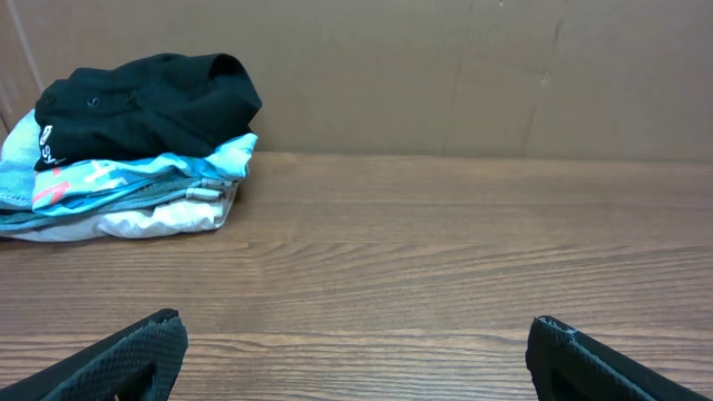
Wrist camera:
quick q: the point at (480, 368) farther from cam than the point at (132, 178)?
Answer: Nope.
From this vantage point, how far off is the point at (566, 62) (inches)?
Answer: 22.5 inches.
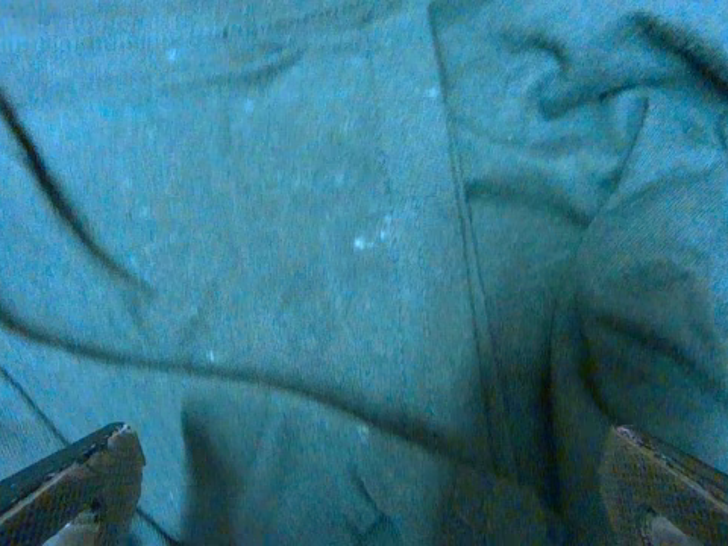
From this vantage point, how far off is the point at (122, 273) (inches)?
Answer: 5.4 inches.
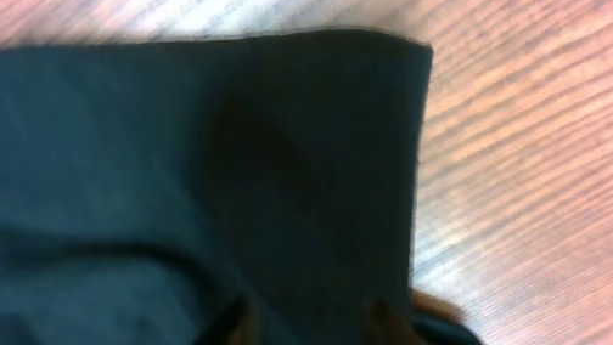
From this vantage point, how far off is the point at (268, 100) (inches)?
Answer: 6.7 inches.
